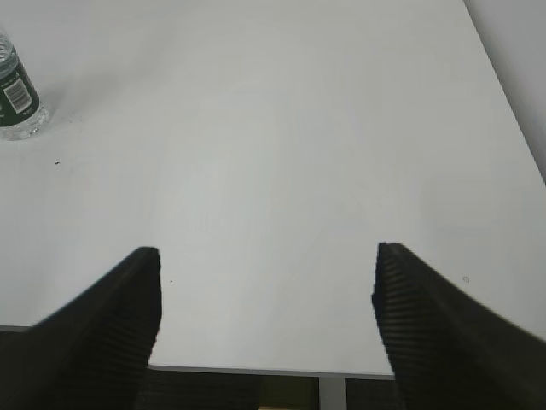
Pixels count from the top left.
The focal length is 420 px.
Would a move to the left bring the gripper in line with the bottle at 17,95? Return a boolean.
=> True
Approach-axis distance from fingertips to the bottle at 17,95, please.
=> Close to 31.2 cm.
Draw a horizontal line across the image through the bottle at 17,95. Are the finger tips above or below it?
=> The finger tips appear below the bottle at 17,95 in the image.
